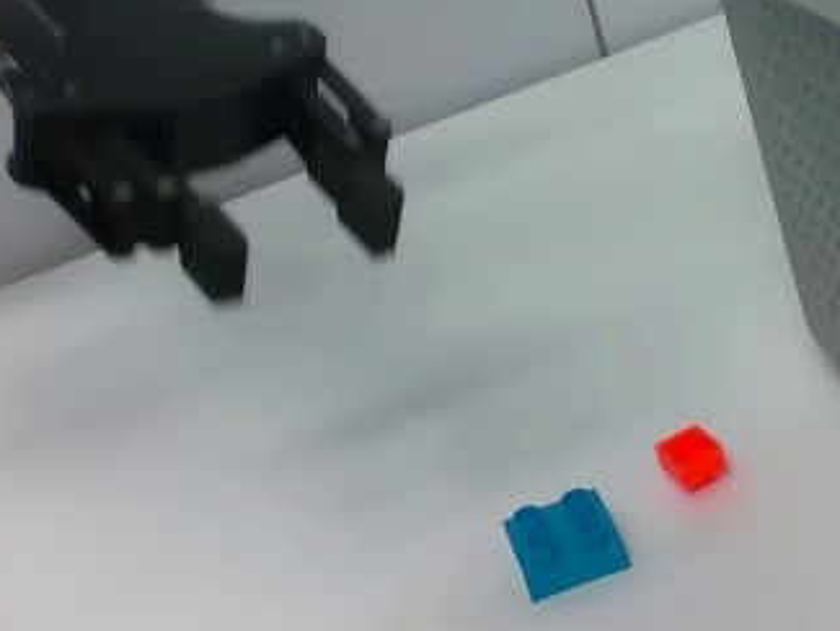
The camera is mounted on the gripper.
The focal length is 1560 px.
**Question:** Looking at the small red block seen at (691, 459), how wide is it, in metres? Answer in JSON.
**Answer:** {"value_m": 0.019}

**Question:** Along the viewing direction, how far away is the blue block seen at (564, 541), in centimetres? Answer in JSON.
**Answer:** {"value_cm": 47.7}

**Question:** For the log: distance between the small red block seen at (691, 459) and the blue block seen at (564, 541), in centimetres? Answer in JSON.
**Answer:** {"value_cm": 4.8}

